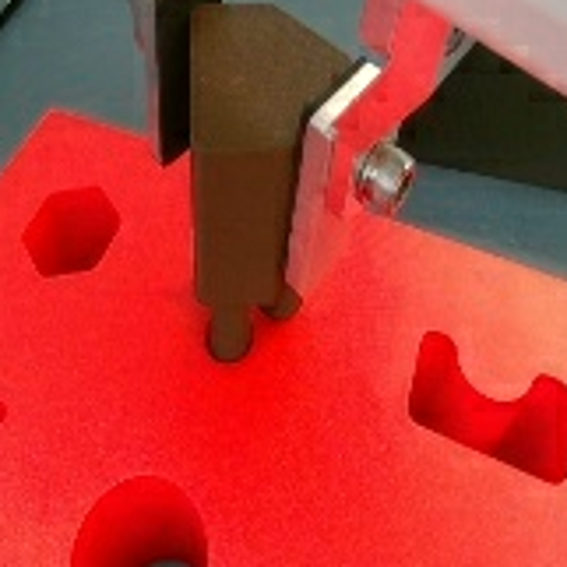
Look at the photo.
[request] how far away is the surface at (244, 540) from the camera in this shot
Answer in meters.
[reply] The camera is 0.137 meters from the surface at (244, 540).
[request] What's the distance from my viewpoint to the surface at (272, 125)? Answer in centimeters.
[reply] Roughly 11.6 centimeters.
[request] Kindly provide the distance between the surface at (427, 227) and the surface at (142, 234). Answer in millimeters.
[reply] I'd say 138 millimeters.
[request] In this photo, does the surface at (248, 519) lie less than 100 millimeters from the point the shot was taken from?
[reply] Nope.
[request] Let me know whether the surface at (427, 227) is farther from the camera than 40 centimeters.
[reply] Nope.
